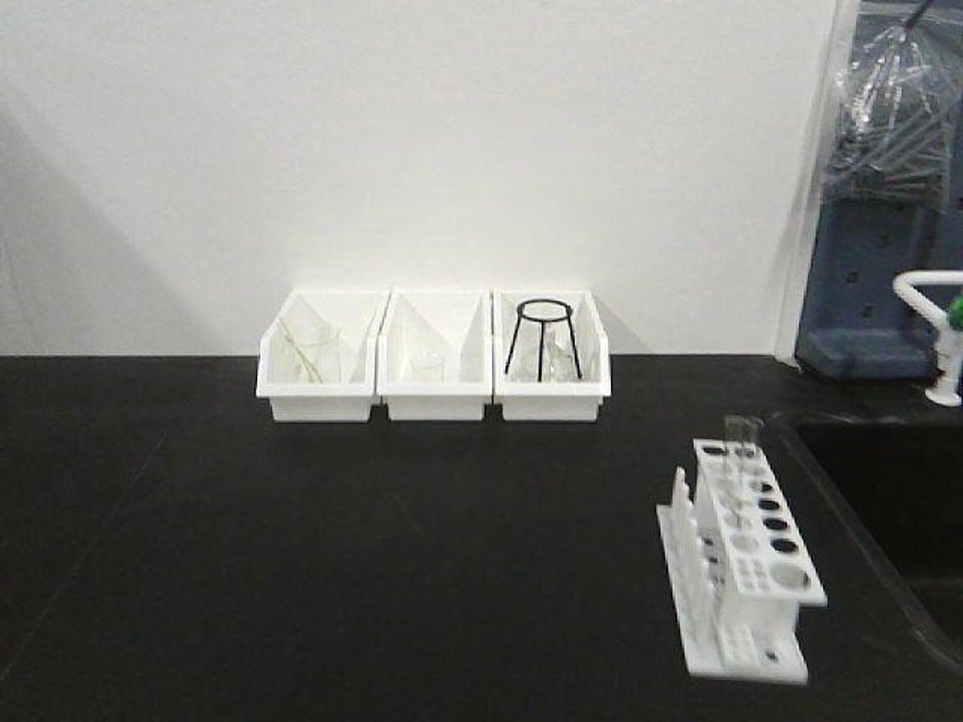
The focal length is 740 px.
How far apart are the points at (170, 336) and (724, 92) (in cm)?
93.7
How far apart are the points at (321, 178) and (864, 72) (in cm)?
77.1
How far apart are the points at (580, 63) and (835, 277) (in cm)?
51.1
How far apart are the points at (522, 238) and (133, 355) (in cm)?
66.9
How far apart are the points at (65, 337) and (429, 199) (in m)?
0.64
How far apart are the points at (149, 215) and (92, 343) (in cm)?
24.5
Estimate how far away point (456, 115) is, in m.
1.06
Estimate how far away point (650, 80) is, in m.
1.05
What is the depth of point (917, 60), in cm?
98.6
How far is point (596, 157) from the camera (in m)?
1.09
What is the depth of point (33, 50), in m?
1.02
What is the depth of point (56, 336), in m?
1.20
